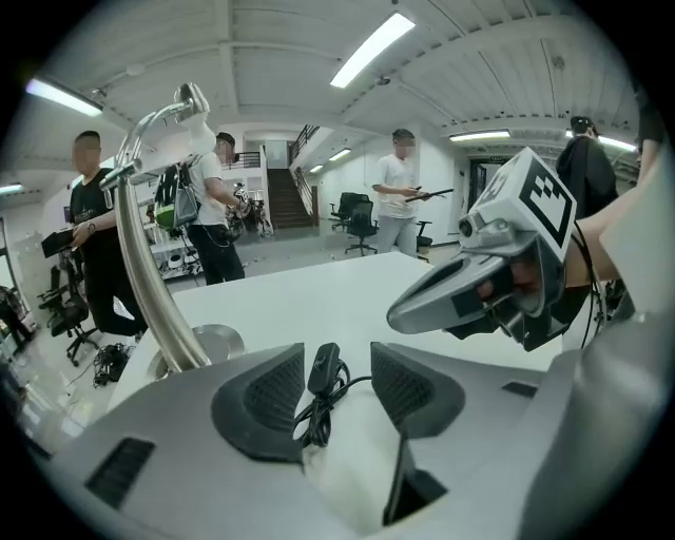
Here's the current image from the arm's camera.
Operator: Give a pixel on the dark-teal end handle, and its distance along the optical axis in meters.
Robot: dark-teal end handle not visible
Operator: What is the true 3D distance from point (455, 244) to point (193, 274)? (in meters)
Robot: about 5.97 meters
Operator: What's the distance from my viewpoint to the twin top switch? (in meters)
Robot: not visible
